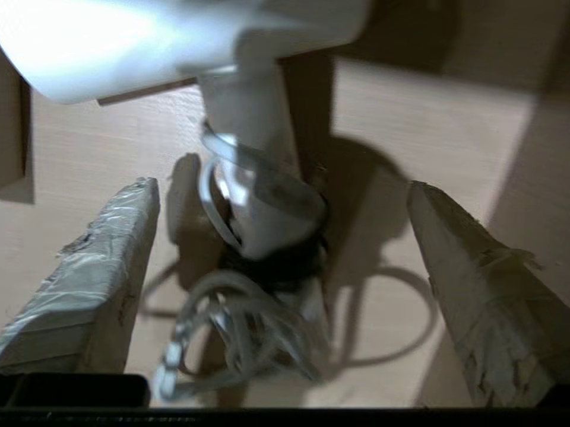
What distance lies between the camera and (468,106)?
191 mm

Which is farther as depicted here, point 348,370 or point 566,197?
point 348,370

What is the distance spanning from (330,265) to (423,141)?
79 millimetres

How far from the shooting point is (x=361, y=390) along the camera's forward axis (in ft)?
0.788

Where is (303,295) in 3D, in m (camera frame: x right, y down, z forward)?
(0.008, 0.037, 0.173)

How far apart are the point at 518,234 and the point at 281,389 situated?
0.509 ft

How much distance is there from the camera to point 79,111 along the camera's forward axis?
6.84 inches

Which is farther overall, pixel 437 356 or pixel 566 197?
pixel 437 356

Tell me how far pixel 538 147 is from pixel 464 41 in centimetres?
5.8

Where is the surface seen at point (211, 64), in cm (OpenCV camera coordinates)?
(-2.8, -5.6, 14.2)

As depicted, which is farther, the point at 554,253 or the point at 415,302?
the point at 415,302

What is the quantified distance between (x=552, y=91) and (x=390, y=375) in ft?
0.568

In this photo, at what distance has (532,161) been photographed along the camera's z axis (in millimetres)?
181

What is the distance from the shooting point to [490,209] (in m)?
0.204

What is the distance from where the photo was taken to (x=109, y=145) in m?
0.180

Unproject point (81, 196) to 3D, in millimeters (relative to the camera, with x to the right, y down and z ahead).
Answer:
(-103, -9, 185)

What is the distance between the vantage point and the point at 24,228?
187 millimetres

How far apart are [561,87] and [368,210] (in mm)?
97

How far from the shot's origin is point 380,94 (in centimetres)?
18.6

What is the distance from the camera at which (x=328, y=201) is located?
0.656ft

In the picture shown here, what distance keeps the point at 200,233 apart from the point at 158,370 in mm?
83
